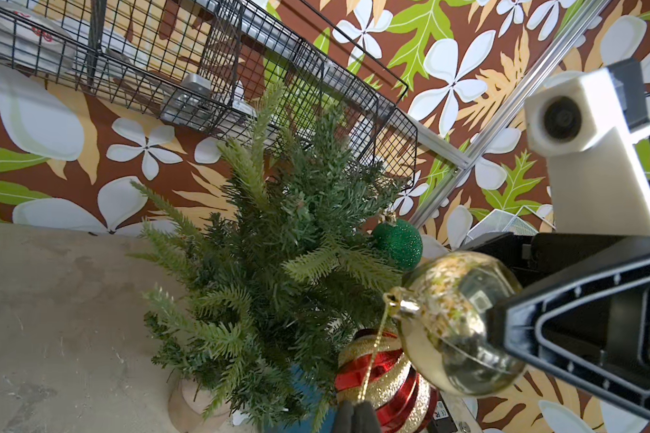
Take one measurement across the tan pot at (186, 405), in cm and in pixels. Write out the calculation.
Physical span: about 6.8 cm
Edge pixels: (170, 395), (218, 426)
Span in pixels = sqrt((218 - 170)^2 + (426 - 395)^2) = 57 px
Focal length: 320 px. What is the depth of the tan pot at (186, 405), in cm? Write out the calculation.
Distance from the camera = focal length * physical span / span in pixels = 320 * 6.8 / 57 = 38.2 cm
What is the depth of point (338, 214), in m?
0.266
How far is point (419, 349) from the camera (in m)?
0.136
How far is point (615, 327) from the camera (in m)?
0.128
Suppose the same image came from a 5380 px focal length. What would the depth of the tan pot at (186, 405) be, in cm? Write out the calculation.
Distance from the camera = focal length * physical span / span in pixels = 5380 * 6.8 / 57 = 641.8 cm
